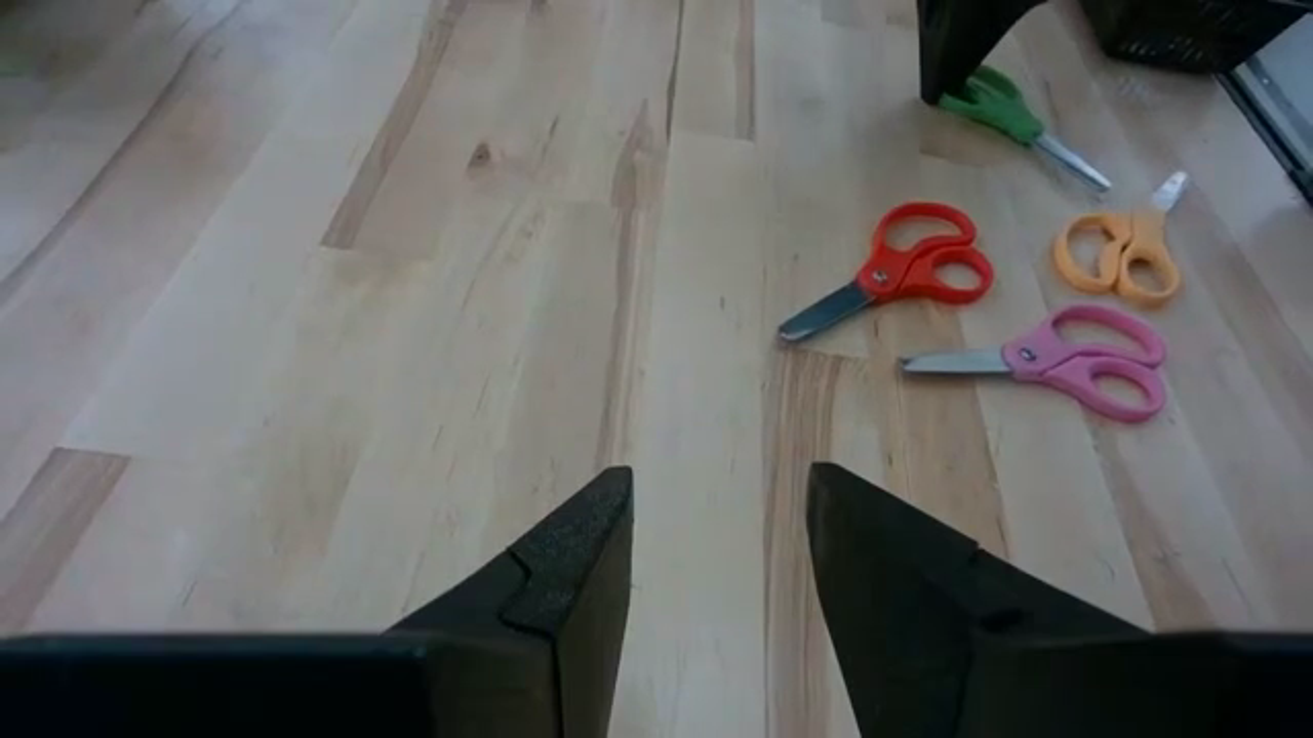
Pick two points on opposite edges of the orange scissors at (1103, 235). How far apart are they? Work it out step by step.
True span ~ 4.8 cm
Edge pixels: (1062, 232), (1164, 240)
Span in pixels = sqrt((1164 - 1062)**2 + (240 - 232)**2) = 102 px
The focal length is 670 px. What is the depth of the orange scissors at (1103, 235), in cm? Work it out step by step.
Distance = focal length * true span / span in pixels = 670 * 4.8 / 102 = 31.5 cm
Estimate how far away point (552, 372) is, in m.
0.236
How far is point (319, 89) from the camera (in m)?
0.308
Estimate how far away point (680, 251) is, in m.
0.279
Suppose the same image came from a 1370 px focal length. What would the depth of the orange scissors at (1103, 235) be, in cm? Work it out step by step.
Distance = focal length * true span / span in pixels = 1370 * 4.8 / 102 = 64.5 cm
